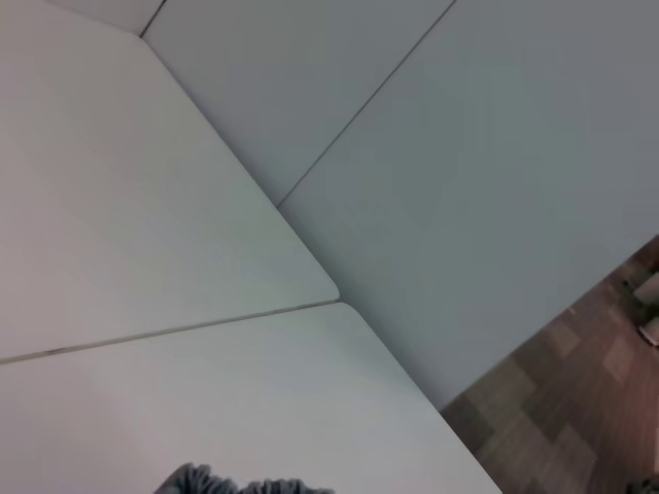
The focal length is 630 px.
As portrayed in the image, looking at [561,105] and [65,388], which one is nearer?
[65,388]

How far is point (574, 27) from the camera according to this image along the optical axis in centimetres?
72.7

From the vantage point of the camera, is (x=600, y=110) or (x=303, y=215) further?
(x=303, y=215)

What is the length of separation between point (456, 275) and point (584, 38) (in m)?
0.316

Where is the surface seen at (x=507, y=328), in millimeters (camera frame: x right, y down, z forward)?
(232, 99, 792)

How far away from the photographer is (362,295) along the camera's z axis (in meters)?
0.886

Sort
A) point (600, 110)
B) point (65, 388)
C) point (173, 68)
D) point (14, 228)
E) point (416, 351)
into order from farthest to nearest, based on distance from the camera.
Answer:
point (173, 68) > point (416, 351) > point (600, 110) > point (14, 228) > point (65, 388)

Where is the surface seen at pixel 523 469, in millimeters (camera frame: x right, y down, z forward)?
(728, 799, 2297)

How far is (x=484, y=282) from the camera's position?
801 mm

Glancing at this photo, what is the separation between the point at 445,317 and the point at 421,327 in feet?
0.121

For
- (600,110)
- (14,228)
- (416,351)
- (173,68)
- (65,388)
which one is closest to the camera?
(65,388)

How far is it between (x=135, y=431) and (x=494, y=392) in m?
2.375

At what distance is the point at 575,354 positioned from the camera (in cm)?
381.1

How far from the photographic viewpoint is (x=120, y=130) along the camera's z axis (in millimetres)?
792

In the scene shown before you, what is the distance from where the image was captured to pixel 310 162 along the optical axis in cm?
91.2

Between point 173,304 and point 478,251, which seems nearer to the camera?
point 173,304

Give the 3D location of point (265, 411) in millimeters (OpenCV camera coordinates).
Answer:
(-54, 150, 585)

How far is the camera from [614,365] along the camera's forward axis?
4241mm

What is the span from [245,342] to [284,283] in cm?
15.5

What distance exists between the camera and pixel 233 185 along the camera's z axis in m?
0.895

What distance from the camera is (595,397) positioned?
346.8 cm

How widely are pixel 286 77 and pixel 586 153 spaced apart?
42.8 cm

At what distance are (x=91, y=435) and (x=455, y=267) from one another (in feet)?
1.688
